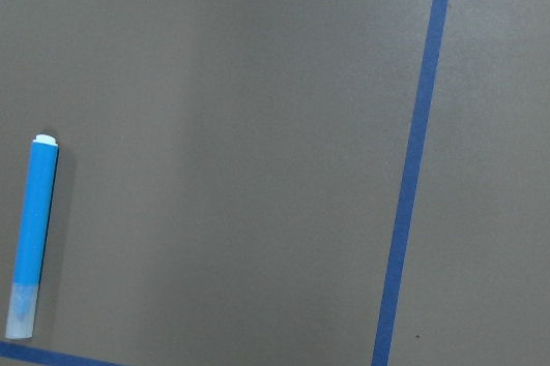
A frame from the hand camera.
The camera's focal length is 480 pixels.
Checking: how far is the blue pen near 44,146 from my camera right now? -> Approximately 312 mm.
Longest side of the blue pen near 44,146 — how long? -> Approximately 133 mm.
